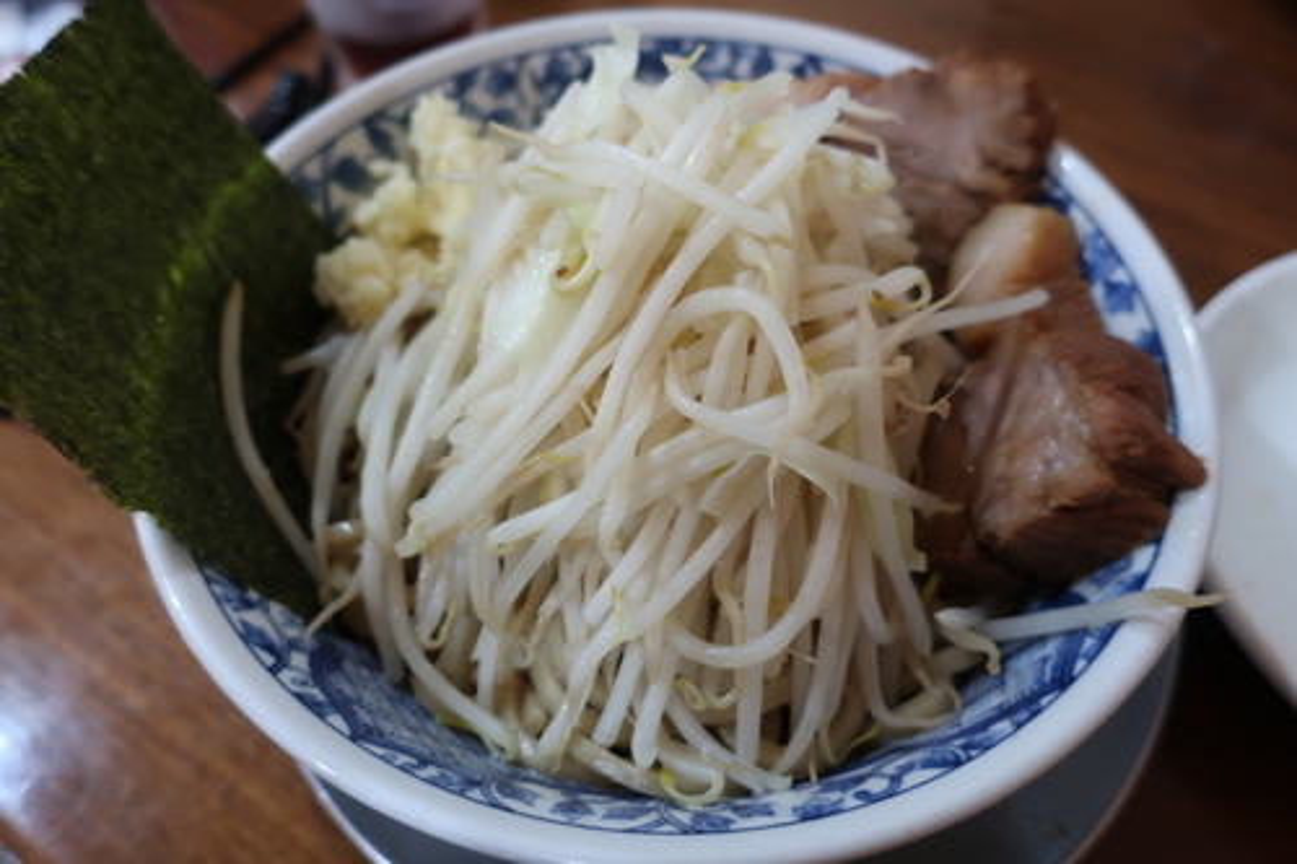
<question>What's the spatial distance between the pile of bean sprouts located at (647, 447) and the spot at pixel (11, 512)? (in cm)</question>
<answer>17.9</answer>
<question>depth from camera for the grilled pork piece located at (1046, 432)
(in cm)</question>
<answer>27.8</answer>
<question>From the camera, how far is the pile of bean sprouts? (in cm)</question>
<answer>26.8</answer>
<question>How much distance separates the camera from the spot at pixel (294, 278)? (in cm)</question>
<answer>33.3</answer>
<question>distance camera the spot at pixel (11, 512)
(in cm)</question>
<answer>35.3</answer>
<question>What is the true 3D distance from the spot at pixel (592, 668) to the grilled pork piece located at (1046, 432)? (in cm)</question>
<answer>9.8</answer>
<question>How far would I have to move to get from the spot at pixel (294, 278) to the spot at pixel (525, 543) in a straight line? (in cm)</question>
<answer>9.9</answer>
